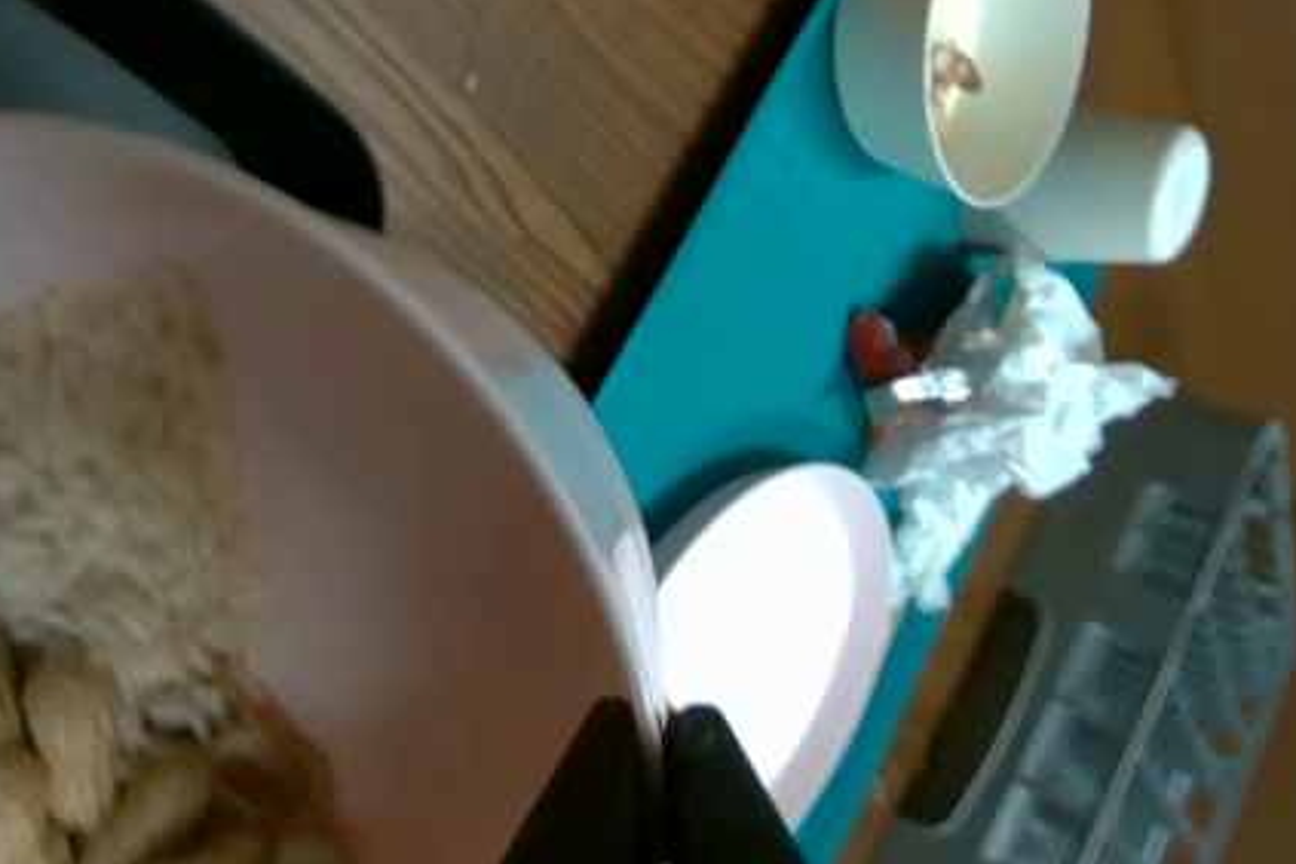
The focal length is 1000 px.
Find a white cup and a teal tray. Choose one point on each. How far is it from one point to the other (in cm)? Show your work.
White cup: at (1113, 206), depth ≈ 40.5 cm
Teal tray: at (819, 240), depth ≈ 37.8 cm
Difference across the image ≈ 12.6 cm
Depth difference = 40.5 − 37.8 = 2.7 cm
Distance = √(difference across the image² + depth difference²) = √(12.6² + 2.7²) = 12.9 cm
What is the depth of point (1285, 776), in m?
0.984
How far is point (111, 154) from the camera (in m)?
0.102
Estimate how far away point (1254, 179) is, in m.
0.685
